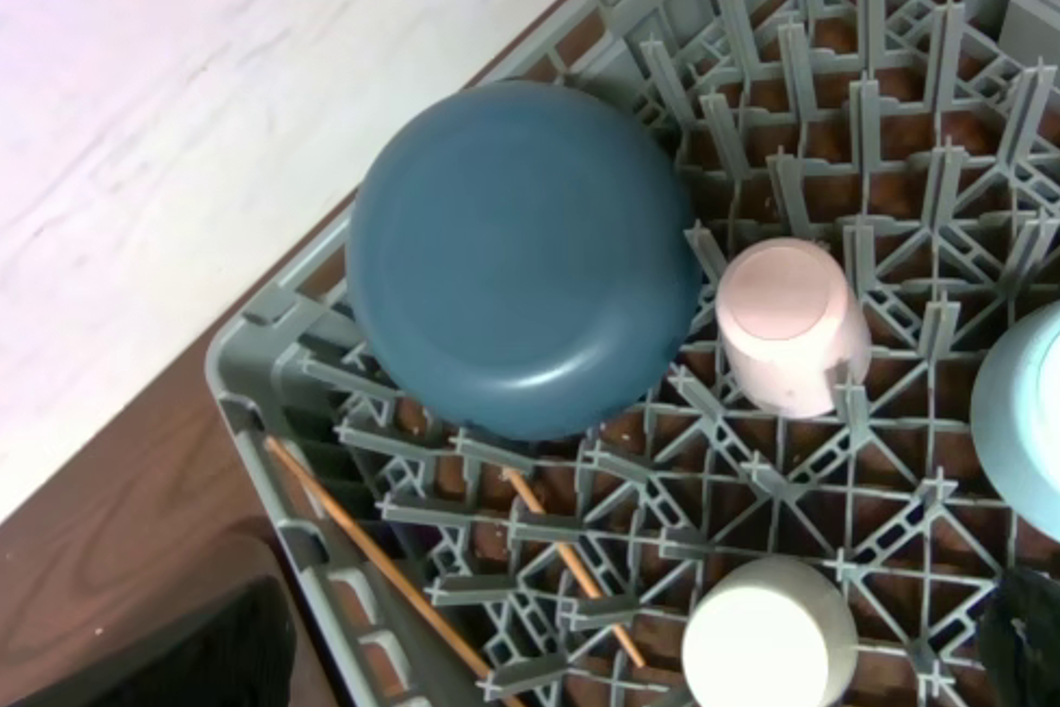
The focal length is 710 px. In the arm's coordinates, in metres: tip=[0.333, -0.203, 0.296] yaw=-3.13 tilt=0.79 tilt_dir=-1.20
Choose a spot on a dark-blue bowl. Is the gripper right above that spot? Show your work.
Dark-blue bowl: pixel (516, 248)
Spot straight below the gripper: (796, 608)
Error right in the image: about -0.126 m
Error up in the image: about 0.169 m
Image right, in the arm's axes = (cos(yaw), sin(yaw)) = (cos(-3.13), sin(-3.13)) = (-1.000, -0.012)
Image up, in the arm's axes = (-sin(yaw), cos(yaw)) = (0.012, -1.000)
Move = error right * image right + error up * image up = -0.126 * (-1.000, -0.012) + 0.169 * (0.012, -1.000) = (0.128, -0.167) m
Target = tip + move = (0.333, -0.203) + (0.128, -0.167) = (0.461, -0.370) m
Distance to move = sqrt(0.128^2 + (-0.167)^2) = 0.210 m
Lined up (within 0.02 m)? 0.210 >= 0.02, so no
